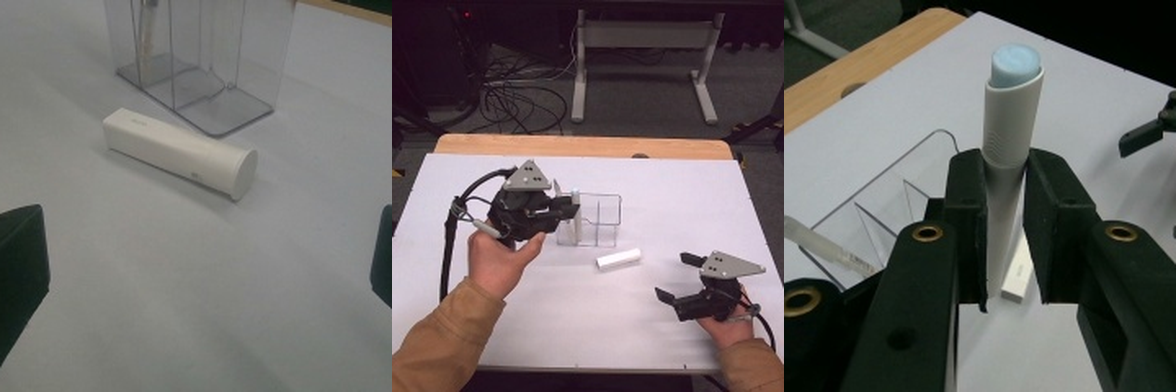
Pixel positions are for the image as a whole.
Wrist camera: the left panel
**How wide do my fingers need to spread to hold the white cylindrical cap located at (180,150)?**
Looks like 2.4 centimetres.

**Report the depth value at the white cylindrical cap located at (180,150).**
Its depth is about 18.2 centimetres.

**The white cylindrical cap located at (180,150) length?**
Best guess, 9.0 centimetres.

